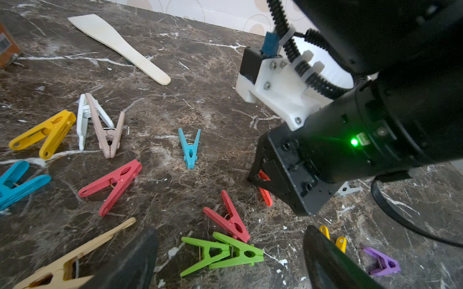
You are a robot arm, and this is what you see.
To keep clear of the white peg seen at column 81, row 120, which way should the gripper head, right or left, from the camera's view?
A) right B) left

A

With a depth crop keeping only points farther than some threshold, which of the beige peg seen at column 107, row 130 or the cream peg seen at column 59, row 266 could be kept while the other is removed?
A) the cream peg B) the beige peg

B

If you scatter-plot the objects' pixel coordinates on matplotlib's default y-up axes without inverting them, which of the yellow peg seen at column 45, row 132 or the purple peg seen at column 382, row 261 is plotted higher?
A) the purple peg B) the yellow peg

A

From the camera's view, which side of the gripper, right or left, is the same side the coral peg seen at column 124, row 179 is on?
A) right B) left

B

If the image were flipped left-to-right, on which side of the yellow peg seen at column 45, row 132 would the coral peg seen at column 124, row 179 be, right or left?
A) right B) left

B

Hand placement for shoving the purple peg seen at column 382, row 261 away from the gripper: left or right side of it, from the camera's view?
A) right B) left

B

